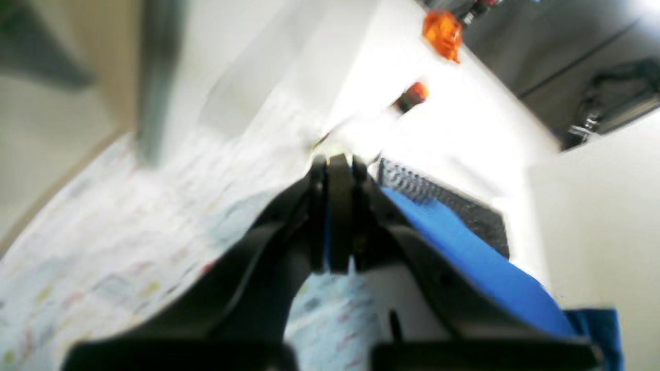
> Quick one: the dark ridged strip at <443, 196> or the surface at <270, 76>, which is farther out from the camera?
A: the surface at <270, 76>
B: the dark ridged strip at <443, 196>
B
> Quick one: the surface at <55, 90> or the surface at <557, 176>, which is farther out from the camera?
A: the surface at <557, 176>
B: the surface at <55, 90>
A
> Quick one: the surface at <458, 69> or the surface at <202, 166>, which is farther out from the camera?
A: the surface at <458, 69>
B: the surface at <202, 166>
A
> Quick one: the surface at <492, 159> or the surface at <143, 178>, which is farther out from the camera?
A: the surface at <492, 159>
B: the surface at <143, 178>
A
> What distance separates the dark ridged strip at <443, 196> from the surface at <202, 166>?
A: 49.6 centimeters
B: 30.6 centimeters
A
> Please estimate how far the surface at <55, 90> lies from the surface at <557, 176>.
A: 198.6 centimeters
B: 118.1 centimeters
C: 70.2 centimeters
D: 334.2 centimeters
B
